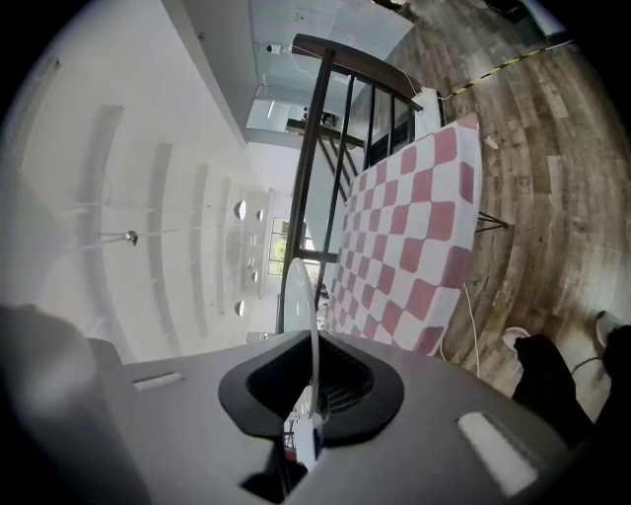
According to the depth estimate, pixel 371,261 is 51.5 centimetres from the camera.
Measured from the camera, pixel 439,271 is 25.8 centimetres away.
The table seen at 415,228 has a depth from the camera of 33.3 centimetres.
